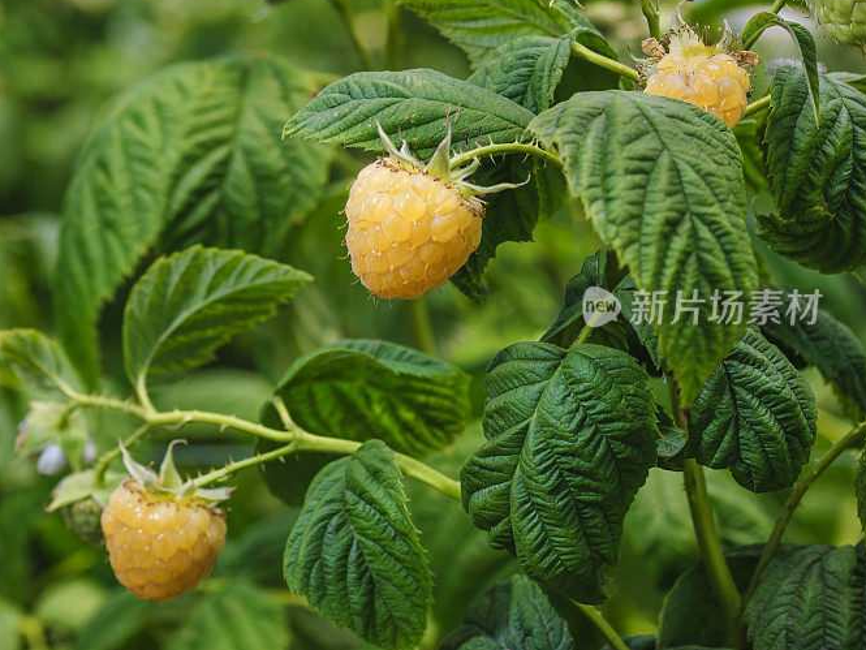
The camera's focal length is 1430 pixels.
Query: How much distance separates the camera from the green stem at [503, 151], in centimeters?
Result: The camera is 19.9 centimeters from the green stem at [503, 151].
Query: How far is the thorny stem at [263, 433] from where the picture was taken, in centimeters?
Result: The thorny stem at [263, 433] sits about 23.0 centimeters away.
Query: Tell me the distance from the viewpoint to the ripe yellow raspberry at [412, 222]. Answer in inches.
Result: It's roughly 7.7 inches from the lens.
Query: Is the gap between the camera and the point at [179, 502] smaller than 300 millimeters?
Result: Yes
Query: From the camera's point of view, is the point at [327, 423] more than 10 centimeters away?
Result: Yes
